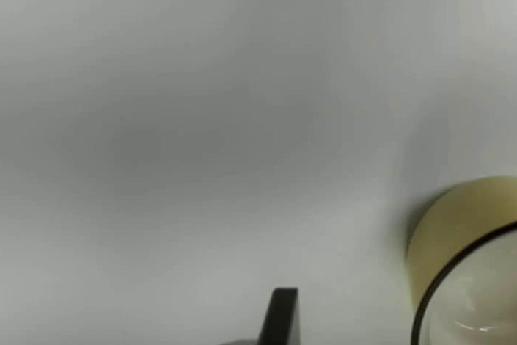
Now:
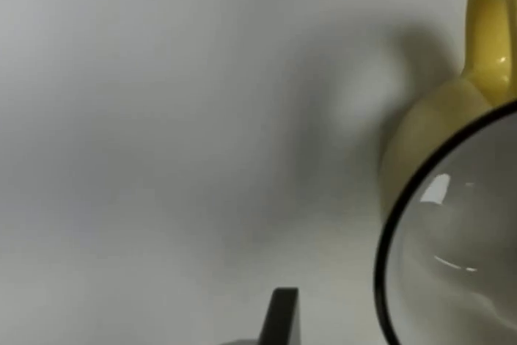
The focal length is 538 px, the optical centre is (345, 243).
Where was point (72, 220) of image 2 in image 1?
[157, 315]
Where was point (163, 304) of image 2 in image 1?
out of view
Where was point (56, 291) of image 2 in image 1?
out of view
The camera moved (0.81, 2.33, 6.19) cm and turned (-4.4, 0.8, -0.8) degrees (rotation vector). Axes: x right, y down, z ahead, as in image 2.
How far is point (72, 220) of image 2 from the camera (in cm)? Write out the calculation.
In image 1: (157, 315)
Lens distortion: small
Without the rotation = (157, 315) rotated by (4.4, -0.8, 0.8) degrees = (149, 271)
Parallax in x = 149 − 72 = 77 px
Pixels from centre = 149 − 345 = -196 px
Depth = (focal length × move right − pixels from centre × move ahead) / parallax = (538 × 0.81 − (-196) × 6.19) / 77 = (435.78 − (-1213.24)) / 77 = 1649.02 / 77 = 21.4 cm
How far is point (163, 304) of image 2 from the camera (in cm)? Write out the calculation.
In image 1: out of view, so can't triangulate
Depth by eye ≈ 22.8 cm
